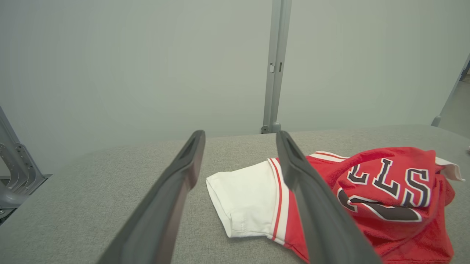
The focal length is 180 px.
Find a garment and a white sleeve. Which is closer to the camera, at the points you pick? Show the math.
Garment: pixel (387, 182), depth ≈ 19.4 cm
White sleeve: pixel (242, 189), depth ≈ 27.5 cm
Compare the depths: 19.4 < 27.5
Answer: garment
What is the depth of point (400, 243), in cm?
18.0
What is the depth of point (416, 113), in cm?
88.9
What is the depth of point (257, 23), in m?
0.600
